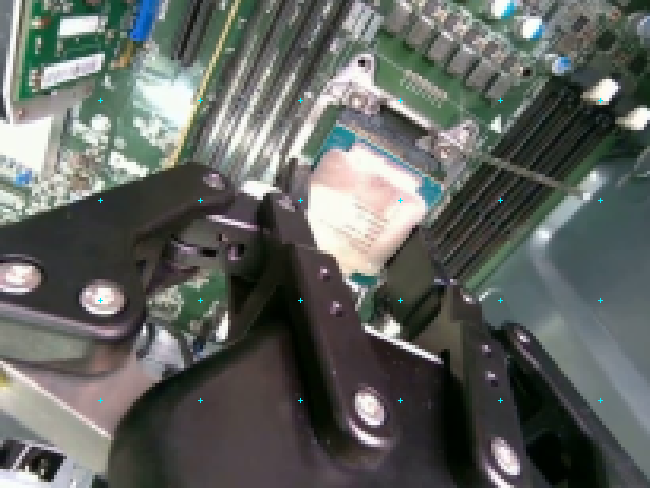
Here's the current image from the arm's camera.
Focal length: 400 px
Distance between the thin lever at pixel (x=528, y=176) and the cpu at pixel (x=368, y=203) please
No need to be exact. Somewhere around 0.10 m.
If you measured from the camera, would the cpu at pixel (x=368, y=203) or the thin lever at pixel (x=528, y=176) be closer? Looks like the cpu.
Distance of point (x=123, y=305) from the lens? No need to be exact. About 0.06 m.
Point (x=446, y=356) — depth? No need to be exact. Roughly 0.09 m.
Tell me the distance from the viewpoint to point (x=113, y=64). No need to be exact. Somewhere near 0.16 m.
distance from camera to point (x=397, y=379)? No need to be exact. 0.08 m or so.
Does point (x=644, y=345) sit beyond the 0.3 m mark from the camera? Nope.
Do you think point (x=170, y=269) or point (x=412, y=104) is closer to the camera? Should be point (x=170, y=269).
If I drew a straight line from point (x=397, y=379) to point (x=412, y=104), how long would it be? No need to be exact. The distance is about 0.14 m.
